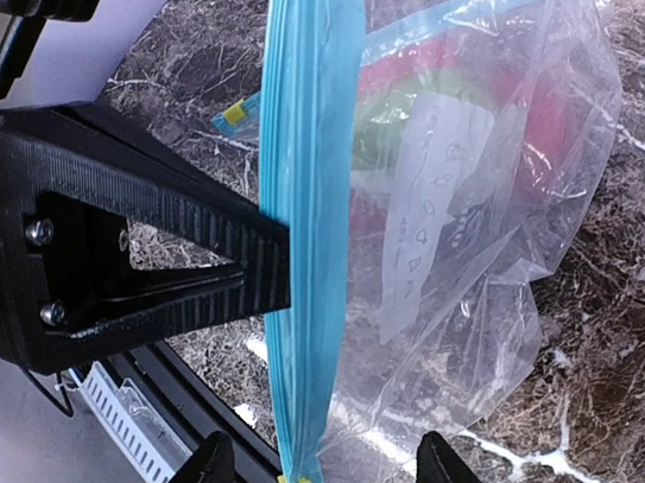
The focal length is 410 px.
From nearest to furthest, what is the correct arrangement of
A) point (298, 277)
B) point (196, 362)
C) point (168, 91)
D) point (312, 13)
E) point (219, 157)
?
1. point (312, 13)
2. point (298, 277)
3. point (196, 362)
4. point (219, 157)
5. point (168, 91)

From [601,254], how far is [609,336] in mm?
53

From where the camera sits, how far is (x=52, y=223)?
7.9 centimetres

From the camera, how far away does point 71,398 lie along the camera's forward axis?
37.9 centimetres

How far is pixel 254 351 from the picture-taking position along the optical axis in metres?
0.304

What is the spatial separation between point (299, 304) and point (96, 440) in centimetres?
39.9

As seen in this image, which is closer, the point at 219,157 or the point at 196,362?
the point at 196,362

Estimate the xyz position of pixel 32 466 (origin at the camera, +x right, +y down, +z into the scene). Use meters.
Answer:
(-0.385, 0.298, 0.387)

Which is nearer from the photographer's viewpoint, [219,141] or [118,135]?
[118,135]

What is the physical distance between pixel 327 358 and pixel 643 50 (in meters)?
0.347

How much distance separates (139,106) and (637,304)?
0.545 m

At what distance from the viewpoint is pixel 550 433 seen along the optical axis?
207mm

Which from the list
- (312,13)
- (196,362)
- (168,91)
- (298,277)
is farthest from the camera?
(168,91)

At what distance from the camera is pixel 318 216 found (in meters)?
0.082

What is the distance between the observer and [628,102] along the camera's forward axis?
0.233m

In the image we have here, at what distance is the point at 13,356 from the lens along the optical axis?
8.4 centimetres

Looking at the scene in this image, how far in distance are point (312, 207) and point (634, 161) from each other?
26.8 centimetres

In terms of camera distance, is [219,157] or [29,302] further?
[219,157]

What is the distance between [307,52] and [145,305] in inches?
2.65

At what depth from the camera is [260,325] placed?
12.13 inches

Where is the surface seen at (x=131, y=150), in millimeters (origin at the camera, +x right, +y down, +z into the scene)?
(-44, -21, 85)

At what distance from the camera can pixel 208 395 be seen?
0.311 meters

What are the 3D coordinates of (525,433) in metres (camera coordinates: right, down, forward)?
(0.127, 0.120, 0.213)
